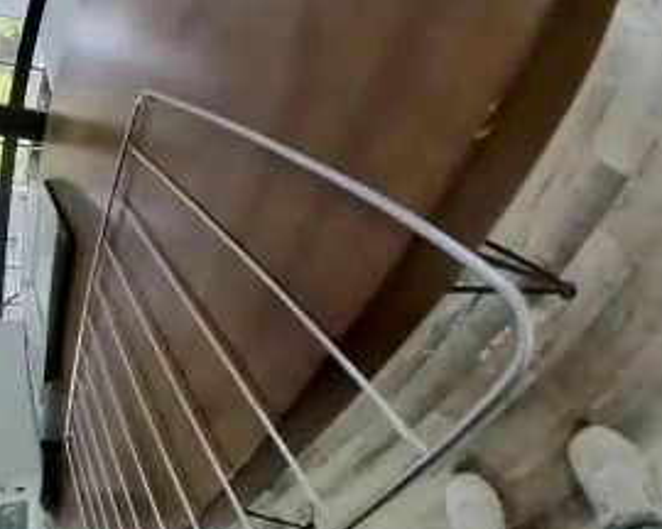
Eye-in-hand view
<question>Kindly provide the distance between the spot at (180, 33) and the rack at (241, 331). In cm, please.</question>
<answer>Close to 14.8 cm.</answer>
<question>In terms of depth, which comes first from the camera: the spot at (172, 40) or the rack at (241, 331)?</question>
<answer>Going with the rack at (241, 331).</answer>
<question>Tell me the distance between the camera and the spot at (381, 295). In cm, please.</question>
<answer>About 8.6 cm.</answer>
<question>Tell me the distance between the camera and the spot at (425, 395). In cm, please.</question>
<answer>Roughly 80.2 cm from the viewpoint.</answer>
